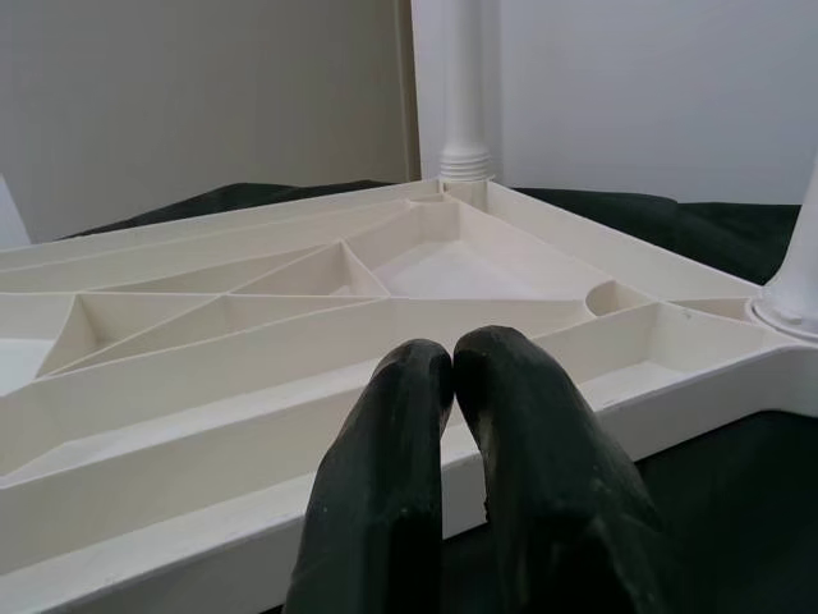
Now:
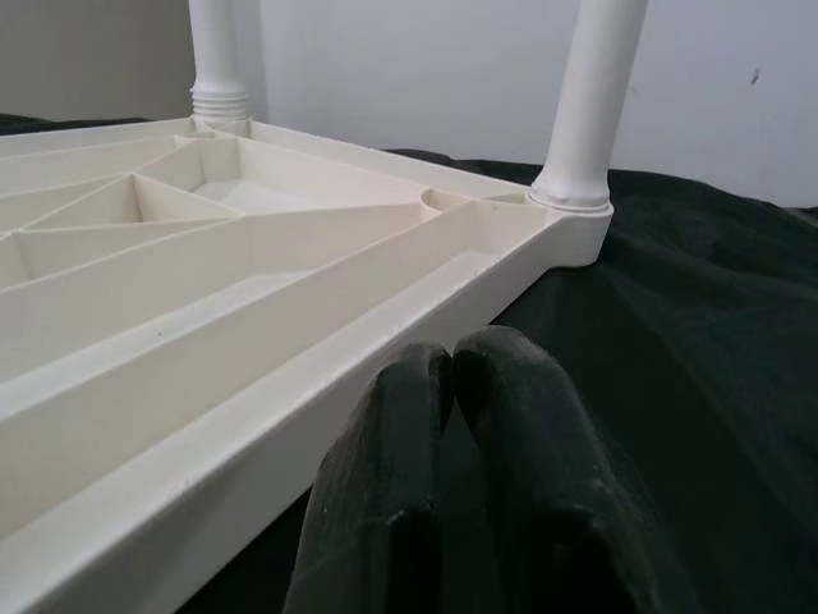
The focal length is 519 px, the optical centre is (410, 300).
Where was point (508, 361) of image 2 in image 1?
on the gripper
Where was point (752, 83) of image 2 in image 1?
out of view
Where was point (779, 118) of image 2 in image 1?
out of view
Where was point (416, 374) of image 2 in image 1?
on the gripper
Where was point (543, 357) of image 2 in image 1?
on the gripper
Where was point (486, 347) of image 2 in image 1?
on the gripper
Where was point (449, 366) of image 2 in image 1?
on the gripper
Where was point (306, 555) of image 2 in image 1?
on the gripper
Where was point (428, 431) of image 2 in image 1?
on the gripper
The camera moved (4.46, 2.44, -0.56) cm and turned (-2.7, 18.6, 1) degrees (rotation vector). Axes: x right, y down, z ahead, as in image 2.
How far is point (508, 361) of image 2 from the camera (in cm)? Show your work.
Same point in image 1: it moves with the camera, so can't triangulate
Estimated depth: about 7.9 cm
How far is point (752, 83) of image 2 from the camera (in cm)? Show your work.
Same point in image 1: out of view, so can't triangulate
Estimated depth: about 43.1 cm
